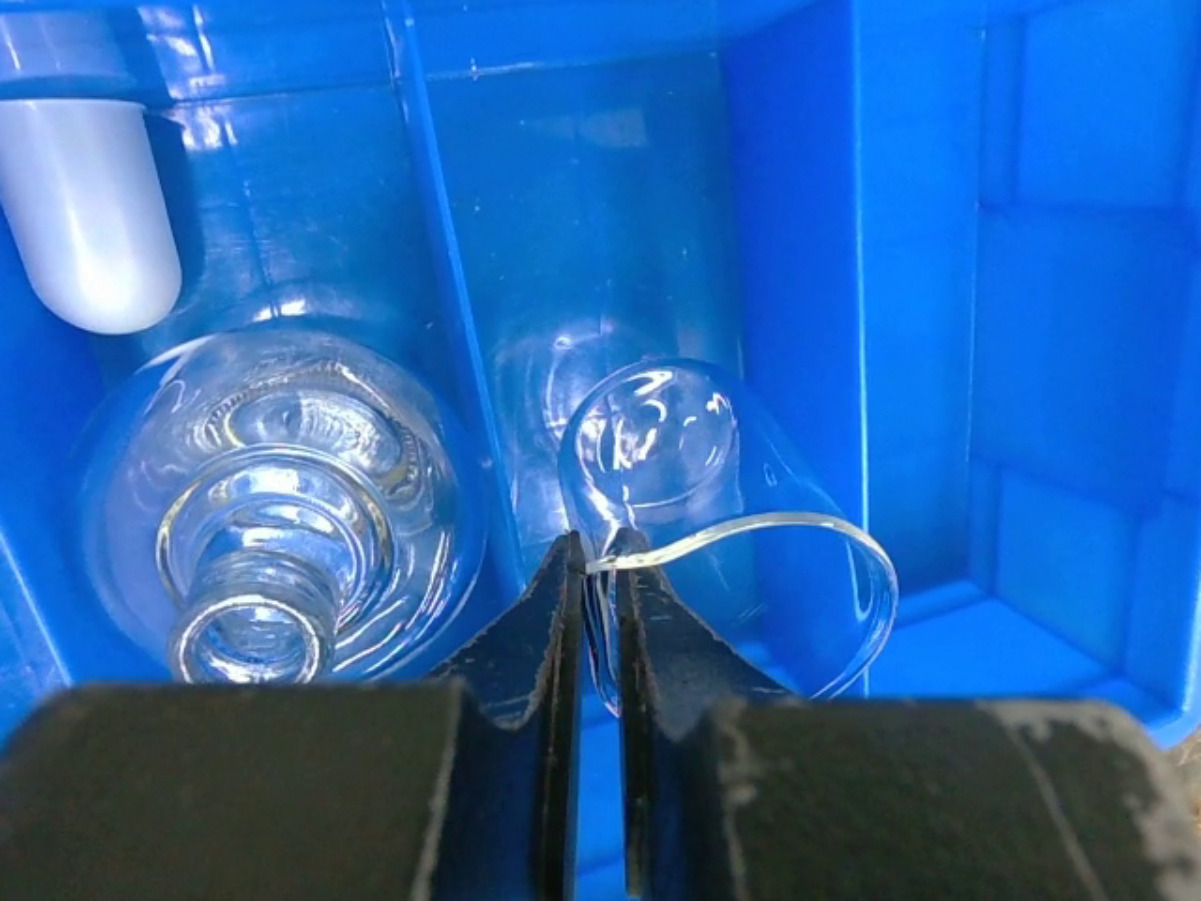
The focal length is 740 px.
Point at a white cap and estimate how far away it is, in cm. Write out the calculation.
Location: (81, 196)
Endpoints: (57, 99), (114, 333)
Span in pixels = sqrt((114 - 57)^2 + (333 - 99)^2) = 241 px
Physical span: about 4.3 cm
Depth = focal length * physical span / span in pixels = 740 * 4.3 / 241 = 13.2 cm
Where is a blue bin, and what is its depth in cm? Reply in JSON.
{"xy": [914, 211], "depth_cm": 21.5}
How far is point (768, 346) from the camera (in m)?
0.197
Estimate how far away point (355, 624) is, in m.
0.142
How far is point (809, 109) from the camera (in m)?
0.154
